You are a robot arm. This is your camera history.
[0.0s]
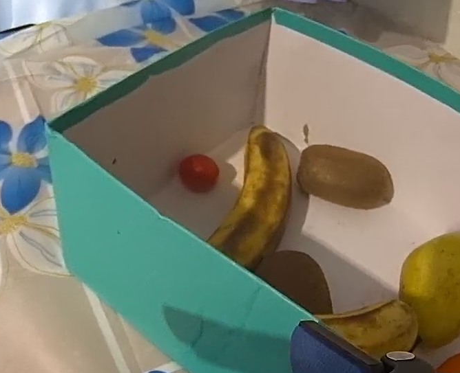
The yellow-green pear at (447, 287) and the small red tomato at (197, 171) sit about 18 centimeters from each other.
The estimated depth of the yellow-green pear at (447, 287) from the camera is 27 centimeters.
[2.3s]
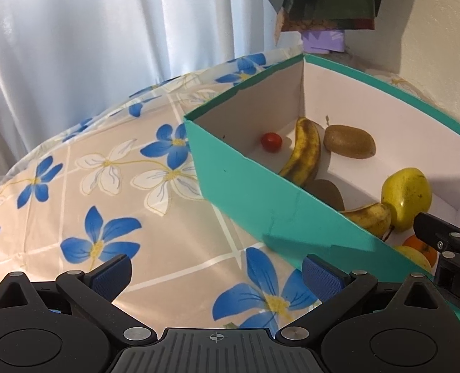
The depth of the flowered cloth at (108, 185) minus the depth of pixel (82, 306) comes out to 27 centimeters.
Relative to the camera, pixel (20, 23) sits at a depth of 28 centimeters.
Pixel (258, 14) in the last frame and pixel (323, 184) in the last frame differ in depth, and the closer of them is pixel (323, 184) in the last frame.
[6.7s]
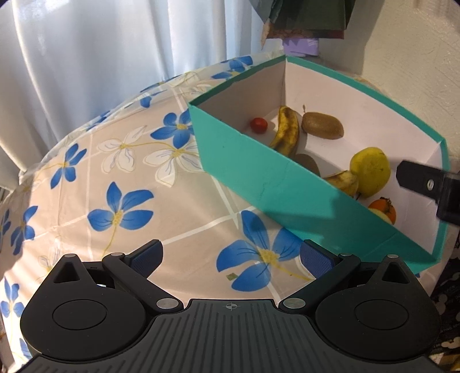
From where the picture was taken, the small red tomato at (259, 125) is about 33 centimeters away.
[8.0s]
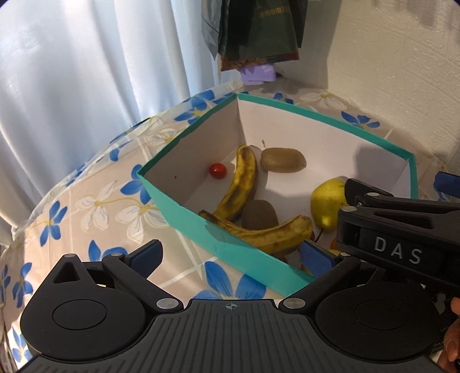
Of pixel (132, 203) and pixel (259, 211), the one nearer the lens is pixel (259, 211).
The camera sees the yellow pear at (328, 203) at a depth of 25 centimeters.
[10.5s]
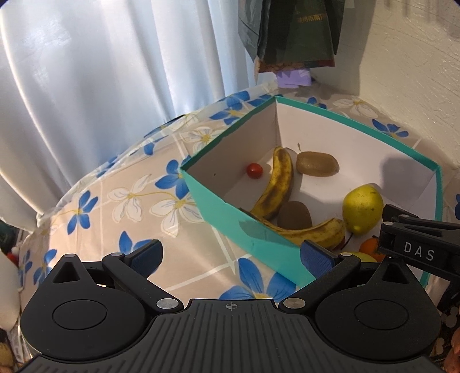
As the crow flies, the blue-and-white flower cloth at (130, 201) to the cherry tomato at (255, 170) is 24 centimeters.
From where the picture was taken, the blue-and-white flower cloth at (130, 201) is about 38 centimeters away.
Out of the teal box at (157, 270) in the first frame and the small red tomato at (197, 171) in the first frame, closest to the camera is the teal box.
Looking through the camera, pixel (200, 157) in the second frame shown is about 25 centimeters away.
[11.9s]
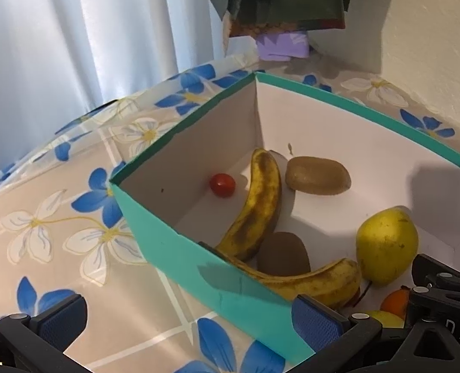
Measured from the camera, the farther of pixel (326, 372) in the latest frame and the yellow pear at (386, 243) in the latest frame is the yellow pear at (386, 243) in the latest frame.
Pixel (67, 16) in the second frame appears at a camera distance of 34 centimeters.
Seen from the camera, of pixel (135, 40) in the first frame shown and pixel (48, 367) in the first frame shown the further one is pixel (135, 40) in the first frame shown.
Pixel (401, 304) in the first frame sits 24 centimeters from the camera.
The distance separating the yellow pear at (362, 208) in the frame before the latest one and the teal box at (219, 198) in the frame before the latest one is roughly 18 centimeters.
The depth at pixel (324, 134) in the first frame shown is 40 centimeters.
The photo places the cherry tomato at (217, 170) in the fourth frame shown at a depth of 34 centimeters.
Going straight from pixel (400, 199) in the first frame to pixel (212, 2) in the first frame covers 33 centimeters.
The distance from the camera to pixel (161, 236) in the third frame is 25 centimeters.
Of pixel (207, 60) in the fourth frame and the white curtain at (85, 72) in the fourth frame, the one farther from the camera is pixel (207, 60) in the fourth frame.
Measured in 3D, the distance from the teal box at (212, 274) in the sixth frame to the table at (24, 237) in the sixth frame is 27 centimeters.
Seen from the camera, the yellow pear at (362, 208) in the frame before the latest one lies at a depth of 24 centimeters.
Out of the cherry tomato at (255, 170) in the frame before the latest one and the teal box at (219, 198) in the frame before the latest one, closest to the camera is the teal box.
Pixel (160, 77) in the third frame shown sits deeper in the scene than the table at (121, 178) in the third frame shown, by 18 centimeters.
